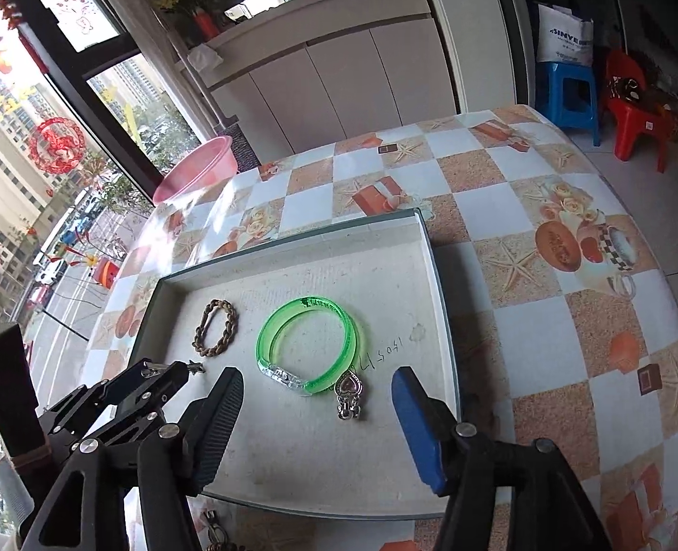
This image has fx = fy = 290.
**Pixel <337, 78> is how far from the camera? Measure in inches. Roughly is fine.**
44 in

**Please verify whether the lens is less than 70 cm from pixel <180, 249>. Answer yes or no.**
yes

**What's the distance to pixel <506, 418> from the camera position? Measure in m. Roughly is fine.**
0.14 m

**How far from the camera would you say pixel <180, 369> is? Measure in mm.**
175 mm

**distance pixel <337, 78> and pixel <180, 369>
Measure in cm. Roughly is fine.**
135 cm

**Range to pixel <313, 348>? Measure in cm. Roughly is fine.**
21 cm

